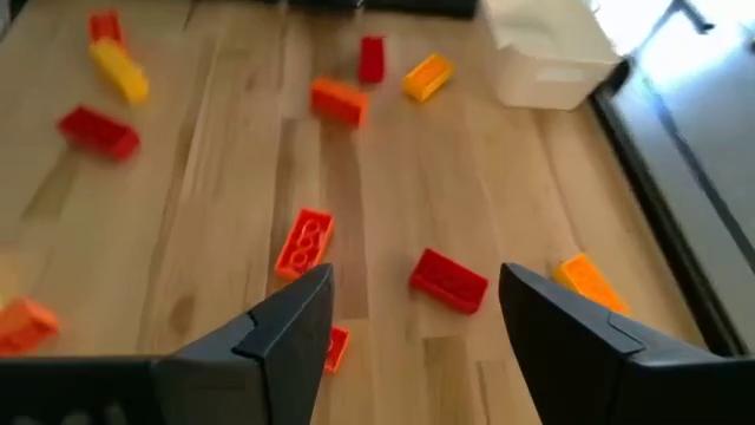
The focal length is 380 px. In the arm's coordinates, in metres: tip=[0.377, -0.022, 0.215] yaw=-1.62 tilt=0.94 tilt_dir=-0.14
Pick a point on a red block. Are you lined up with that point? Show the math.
Red block: at (441, 278)
Spot straight below the gripper: (359, 395)
Error right in the picture ≈ 0.067 m
Error up in the picture ≈ 0.094 m
Picture right, in the arm's axes = (cos(yaw), sin(yaw)) = (cos(-1.62), sin(-1.62)) = (-0.049, -0.999)
Picture up, in the arm's axes = (-sin(yaw), cos(yaw)) = (0.999, -0.049)
Move = error right · picture right + error up · picture up = 0.067 · (-0.049, -0.999) + 0.094 · (0.999, -0.049) = (0.091, -0.072) m
New position = tip + move = (0.377, -0.022) + (0.091, -0.072) = (0.468, -0.094) m
Distance to move = √(0.091² + (-0.072)²) = 0.116 m
Lined up (within 0.02 m)? 0.116 ≥ 0.02, so no
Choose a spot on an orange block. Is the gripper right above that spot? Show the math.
Orange block: at (339, 100)
Spot straight below the gripper: (359, 395)
Error right in the picture ≈ -0.037 m
Error up in the picture ≈ 0.293 m
Picture right, in the arm's axes = (cos(yaw), sin(yaw)) = (cos(-1.62), sin(-1.62)) = (-0.049, -0.999)
Picture up, in the arm's axes = (-sin(yaw), cos(yaw)) = (0.999, -0.049)
Move = error right · picture right + error up · picture up = -0.037 · (-0.049, -0.999) + 0.293 · (0.999, -0.049) = (0.295, 0.023) m
New position = tip + move = (0.377, -0.022) + (0.295, 0.023) = (0.672, 0.001) m
Distance to move = √(0.295² + 0.023²) = 0.296 m
Lined up (within 0.02 m)? 0.296 ≥ 0.02, so no
